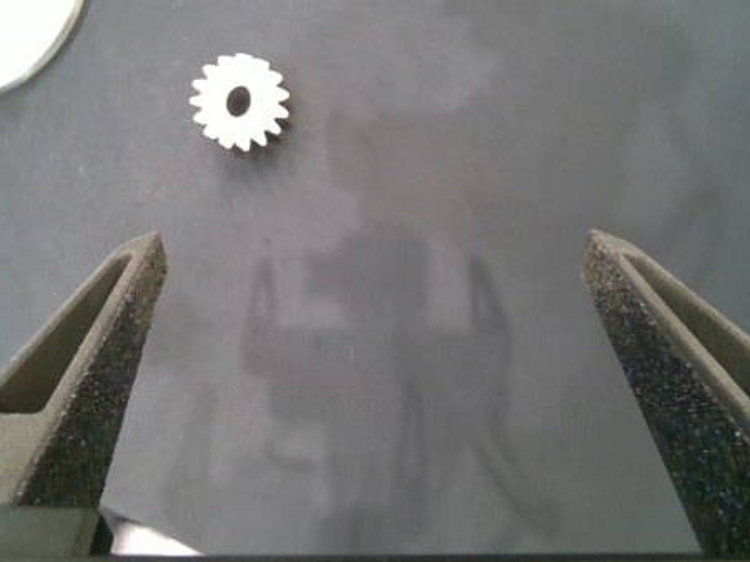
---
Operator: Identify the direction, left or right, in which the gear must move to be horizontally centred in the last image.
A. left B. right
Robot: B
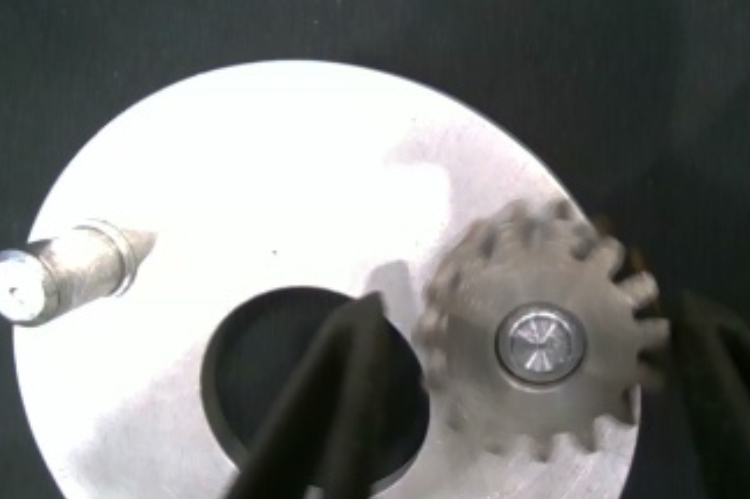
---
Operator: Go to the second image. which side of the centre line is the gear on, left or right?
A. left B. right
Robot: B
